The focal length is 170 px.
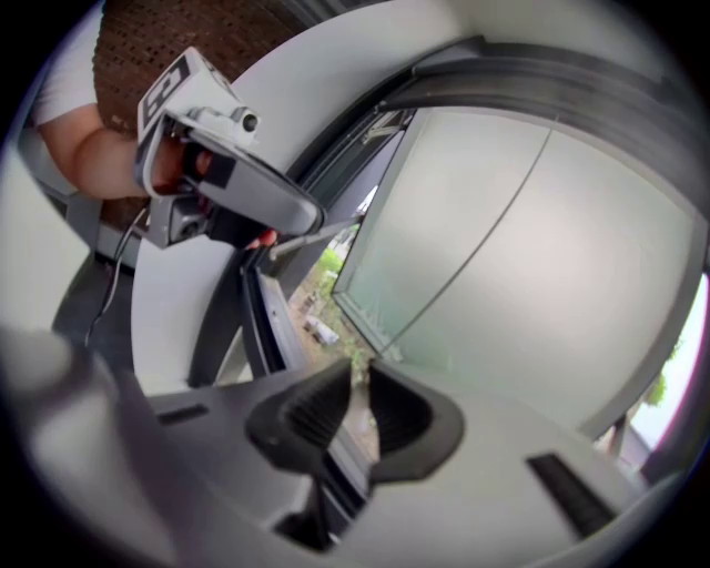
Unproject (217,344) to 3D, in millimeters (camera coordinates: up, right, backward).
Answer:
(-240, -520, -487)

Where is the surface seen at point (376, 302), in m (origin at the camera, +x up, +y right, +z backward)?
(-0.070, 0.058, -0.514)

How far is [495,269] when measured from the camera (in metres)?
0.289

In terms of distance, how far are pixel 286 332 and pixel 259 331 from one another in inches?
2.60

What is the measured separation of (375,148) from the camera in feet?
1.355

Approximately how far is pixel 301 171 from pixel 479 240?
449 mm

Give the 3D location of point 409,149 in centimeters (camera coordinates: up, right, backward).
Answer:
(40.6, 16.0, -42.7)

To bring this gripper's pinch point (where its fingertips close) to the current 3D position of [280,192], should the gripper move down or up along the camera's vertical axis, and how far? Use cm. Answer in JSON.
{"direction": "up", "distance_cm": 10.3}

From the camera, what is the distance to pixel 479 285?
31.1 cm

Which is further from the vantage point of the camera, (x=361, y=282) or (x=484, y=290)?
(x=361, y=282)

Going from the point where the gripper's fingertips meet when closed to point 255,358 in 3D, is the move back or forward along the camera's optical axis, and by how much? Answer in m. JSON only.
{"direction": "forward", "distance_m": 0.147}

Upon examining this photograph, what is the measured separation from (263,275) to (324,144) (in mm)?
394

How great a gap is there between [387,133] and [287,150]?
0.285 meters

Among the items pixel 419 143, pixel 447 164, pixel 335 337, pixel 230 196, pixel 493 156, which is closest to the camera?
pixel 230 196

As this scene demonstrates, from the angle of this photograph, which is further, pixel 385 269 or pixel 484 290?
pixel 385 269

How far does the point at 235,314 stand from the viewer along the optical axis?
0.472m

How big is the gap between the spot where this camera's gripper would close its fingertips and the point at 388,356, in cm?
38.0

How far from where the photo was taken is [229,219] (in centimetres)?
12.5

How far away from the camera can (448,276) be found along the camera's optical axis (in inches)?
14.26

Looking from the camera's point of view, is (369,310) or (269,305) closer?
(269,305)

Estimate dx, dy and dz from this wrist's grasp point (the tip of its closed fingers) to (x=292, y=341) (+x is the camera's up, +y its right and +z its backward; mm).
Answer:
(-69, -124, -201)

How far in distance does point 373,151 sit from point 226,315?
2.243 ft

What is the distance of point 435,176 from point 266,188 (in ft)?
1.519

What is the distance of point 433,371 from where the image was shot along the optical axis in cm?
35.9

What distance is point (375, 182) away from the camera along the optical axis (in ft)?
1.644

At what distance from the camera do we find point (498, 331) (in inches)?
10.81

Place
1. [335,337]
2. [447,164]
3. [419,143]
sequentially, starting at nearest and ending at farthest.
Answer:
1. [447,164]
2. [419,143]
3. [335,337]
